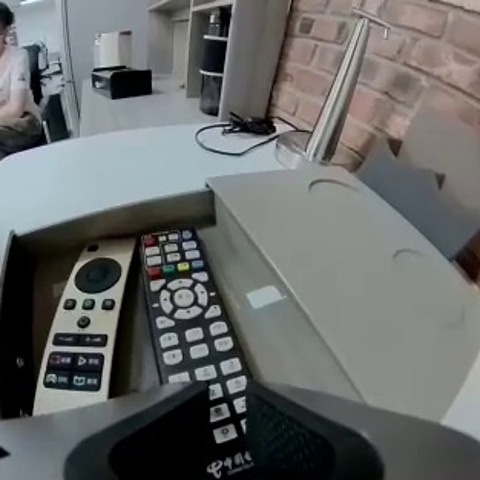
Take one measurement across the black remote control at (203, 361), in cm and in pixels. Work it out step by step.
Actual size ≈ 4.7 cm
Opposite edges: (159, 372), (241, 352)
Size in pixels = sqrt((241 - 159)^2 + (372 - 352)^2) = 84 px
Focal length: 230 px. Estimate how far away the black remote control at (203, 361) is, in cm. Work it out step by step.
Distance from the camera = focal length * actual size / size in pixels = 230 * 4.7 / 84 = 12.9 cm
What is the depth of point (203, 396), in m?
0.100
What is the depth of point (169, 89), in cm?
71.2
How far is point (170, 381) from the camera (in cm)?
11.4
